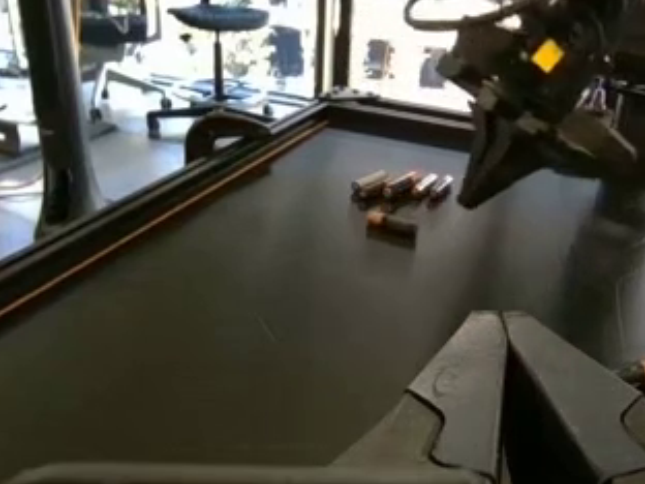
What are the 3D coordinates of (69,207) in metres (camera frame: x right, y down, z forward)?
(-0.863, -0.120, 2.458)

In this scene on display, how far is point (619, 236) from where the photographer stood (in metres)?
0.55

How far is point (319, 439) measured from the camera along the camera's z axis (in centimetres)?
33.4

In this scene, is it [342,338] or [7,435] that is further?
[342,338]

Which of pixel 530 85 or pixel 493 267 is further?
pixel 493 267

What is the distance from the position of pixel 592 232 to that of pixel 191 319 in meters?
0.34

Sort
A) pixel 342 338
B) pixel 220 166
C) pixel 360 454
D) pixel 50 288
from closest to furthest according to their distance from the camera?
pixel 360 454, pixel 342 338, pixel 50 288, pixel 220 166

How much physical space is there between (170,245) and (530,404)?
46.1 cm

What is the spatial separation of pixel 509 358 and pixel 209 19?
3.48 m

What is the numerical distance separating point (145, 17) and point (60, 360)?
3.58 meters

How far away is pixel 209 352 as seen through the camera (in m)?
0.40

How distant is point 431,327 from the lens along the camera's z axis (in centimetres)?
42.0

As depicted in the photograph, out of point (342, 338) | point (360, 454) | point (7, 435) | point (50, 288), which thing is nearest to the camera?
point (360, 454)

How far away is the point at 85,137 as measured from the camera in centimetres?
239.1

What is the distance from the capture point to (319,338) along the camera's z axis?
411 mm

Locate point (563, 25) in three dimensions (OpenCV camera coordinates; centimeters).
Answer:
(15.9, -14.3, 42.2)

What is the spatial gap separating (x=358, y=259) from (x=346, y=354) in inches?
4.76

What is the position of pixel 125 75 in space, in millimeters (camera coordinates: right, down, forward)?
(-1044, -898, 3760)

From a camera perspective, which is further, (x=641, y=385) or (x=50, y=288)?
(x=50, y=288)

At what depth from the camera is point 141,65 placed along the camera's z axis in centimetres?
380.5

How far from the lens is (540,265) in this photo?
498 mm

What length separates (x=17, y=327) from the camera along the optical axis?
1.369ft

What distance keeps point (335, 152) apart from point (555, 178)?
23.2 cm
